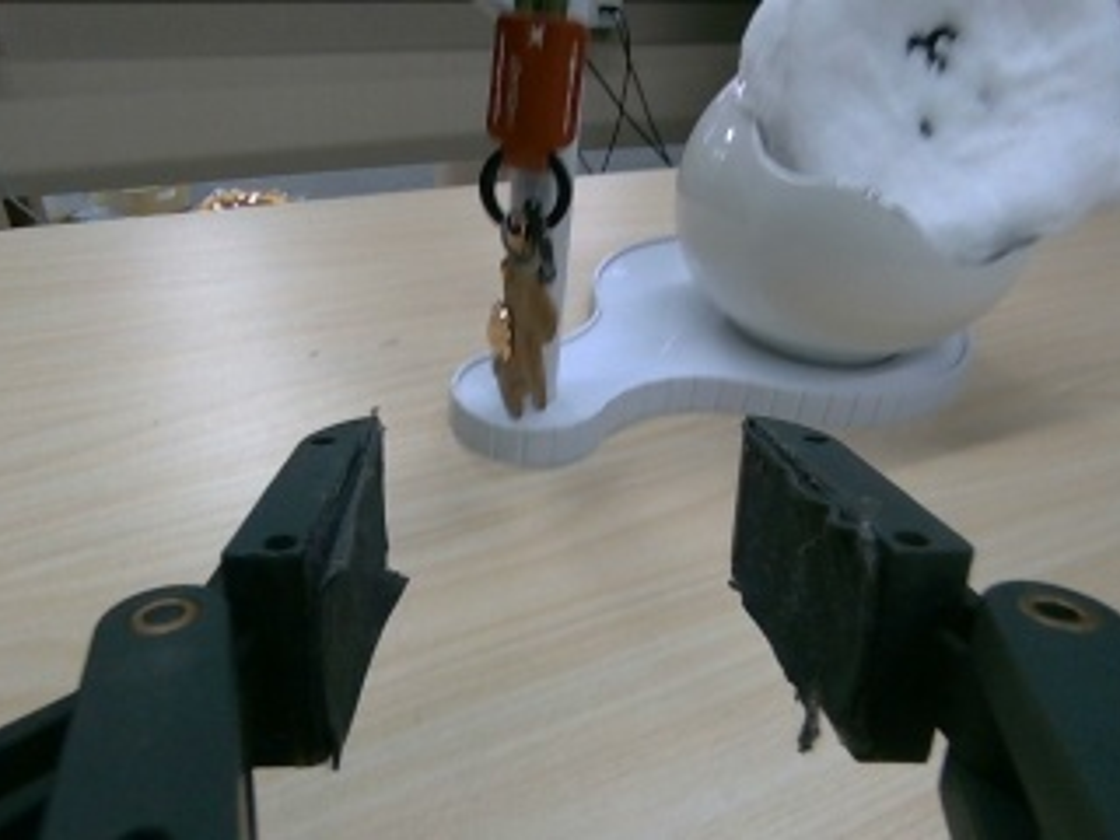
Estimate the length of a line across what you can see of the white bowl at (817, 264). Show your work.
True size ~ 11.6 cm
Edge pixels: (681, 173), (953, 331)
Size in pixels = sqrt((953 - 681)**2 + (331 - 173)**2) = 315 px
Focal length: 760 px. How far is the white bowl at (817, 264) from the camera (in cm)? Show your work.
Distance from the camera = focal length * true size / size in pixels = 760 * 11.6 / 315 = 28.0 cm
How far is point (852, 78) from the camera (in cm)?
26.1
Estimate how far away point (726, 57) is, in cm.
177.8
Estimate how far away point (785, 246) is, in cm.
26.4
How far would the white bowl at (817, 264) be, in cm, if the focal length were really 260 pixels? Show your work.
Distance from the camera = focal length * true size / size in pixels = 260 * 11.6 / 315 = 9.6 cm
